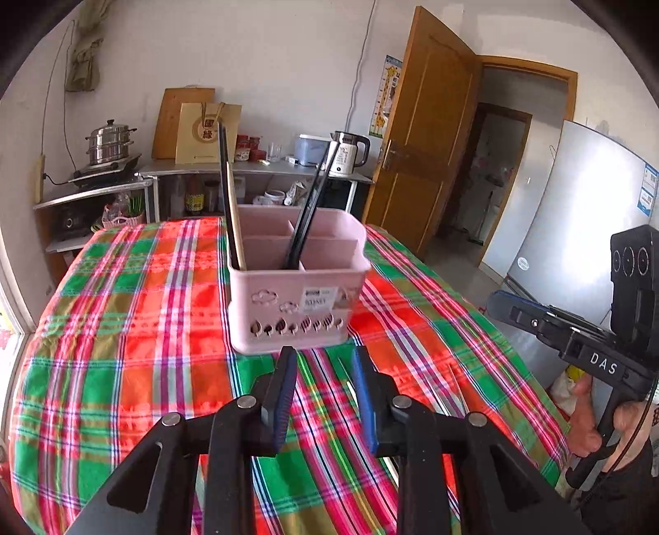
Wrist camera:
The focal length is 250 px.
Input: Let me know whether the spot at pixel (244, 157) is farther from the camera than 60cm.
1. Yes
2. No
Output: 1
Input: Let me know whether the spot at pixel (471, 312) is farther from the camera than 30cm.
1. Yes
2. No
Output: 1
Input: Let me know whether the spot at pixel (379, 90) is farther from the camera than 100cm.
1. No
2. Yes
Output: 2
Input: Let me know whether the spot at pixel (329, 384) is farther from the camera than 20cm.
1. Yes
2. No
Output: 1
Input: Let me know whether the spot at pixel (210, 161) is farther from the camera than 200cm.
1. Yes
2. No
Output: 2
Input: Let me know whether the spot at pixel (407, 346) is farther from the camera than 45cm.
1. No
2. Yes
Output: 1
